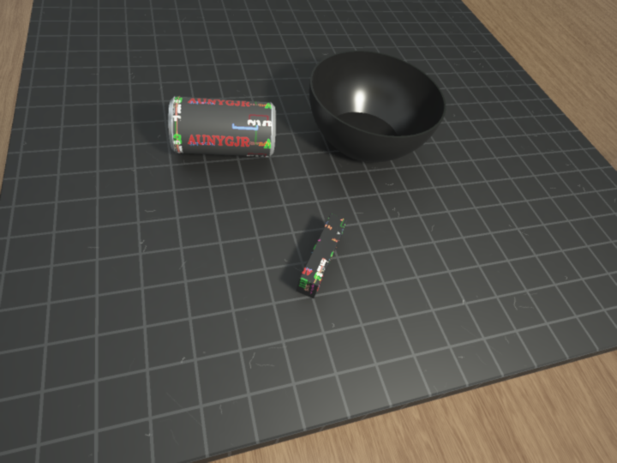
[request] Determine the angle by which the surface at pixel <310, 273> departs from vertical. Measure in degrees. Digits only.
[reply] 90
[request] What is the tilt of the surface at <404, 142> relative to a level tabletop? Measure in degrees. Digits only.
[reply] 85
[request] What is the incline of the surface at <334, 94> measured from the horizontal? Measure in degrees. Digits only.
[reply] 56
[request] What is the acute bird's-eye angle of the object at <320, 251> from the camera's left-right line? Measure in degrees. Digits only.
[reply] 68
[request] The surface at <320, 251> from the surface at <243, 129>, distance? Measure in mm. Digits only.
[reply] 174
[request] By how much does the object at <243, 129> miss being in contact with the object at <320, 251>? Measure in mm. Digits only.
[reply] 113
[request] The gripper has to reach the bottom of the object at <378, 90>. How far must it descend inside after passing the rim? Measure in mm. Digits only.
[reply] 75
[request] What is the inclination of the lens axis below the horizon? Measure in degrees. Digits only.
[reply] 53
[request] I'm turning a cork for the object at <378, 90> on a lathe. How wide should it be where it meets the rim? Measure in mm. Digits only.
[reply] 172
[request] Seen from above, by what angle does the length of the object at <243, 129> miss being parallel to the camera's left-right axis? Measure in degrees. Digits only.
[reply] 5
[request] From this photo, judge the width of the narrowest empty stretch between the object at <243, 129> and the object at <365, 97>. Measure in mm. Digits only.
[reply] 46
